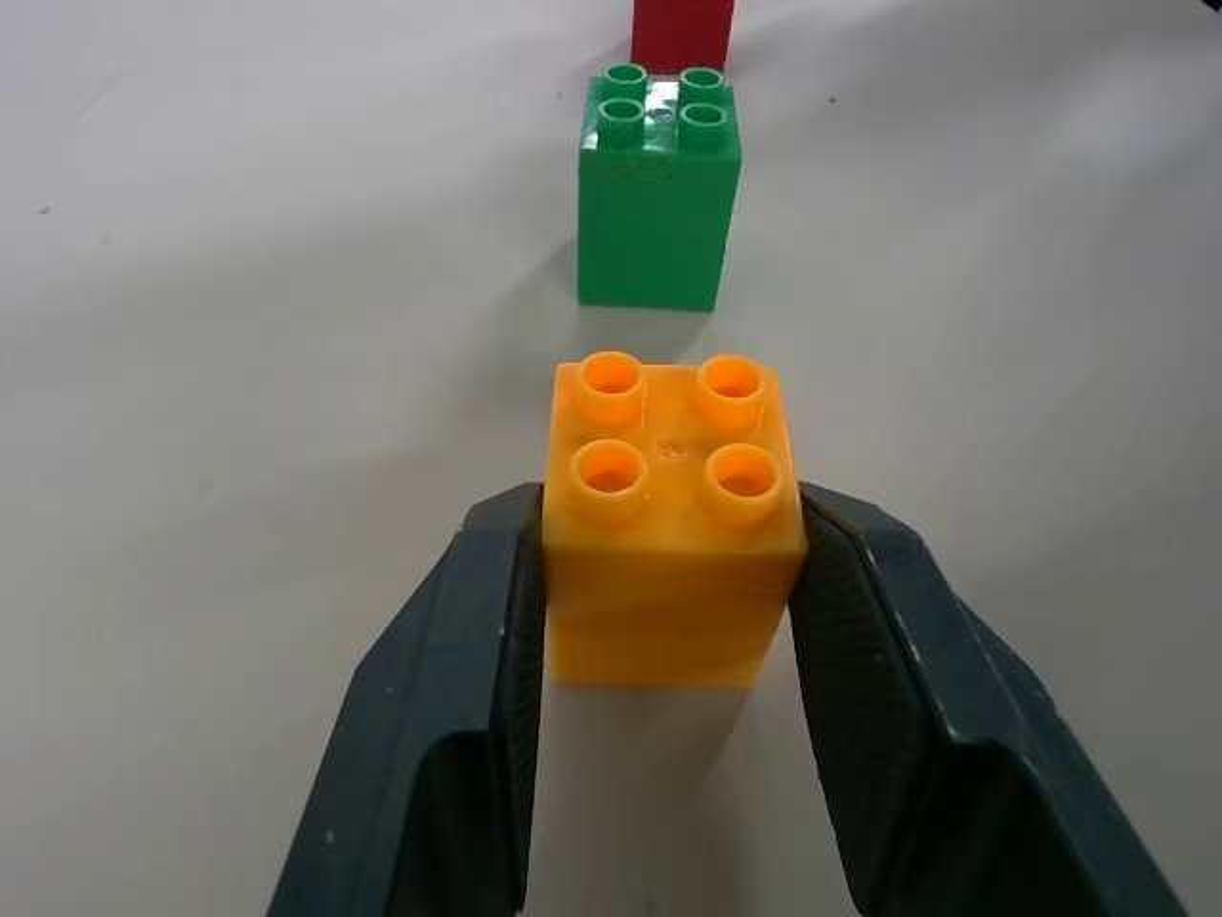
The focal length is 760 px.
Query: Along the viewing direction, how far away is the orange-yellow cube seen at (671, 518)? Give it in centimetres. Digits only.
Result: 8.9
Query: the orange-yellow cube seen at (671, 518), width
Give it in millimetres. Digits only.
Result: 30
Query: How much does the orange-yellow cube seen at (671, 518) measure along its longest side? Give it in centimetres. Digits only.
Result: 4.6
